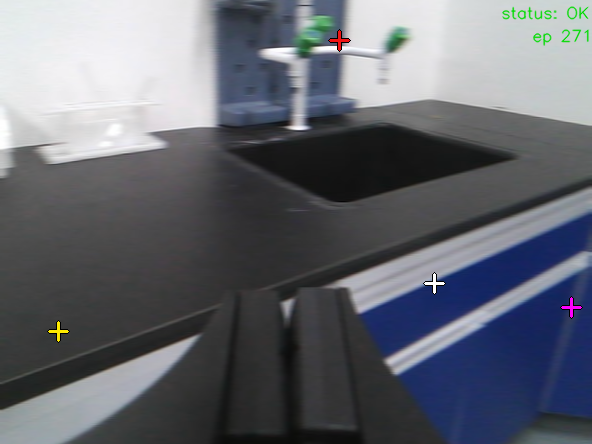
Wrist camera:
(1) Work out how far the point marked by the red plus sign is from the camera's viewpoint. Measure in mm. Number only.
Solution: 1250
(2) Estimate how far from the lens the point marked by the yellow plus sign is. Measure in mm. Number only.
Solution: 408
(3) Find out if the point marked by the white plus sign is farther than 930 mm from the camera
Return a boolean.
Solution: False
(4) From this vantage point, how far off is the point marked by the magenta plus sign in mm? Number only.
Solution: 1065
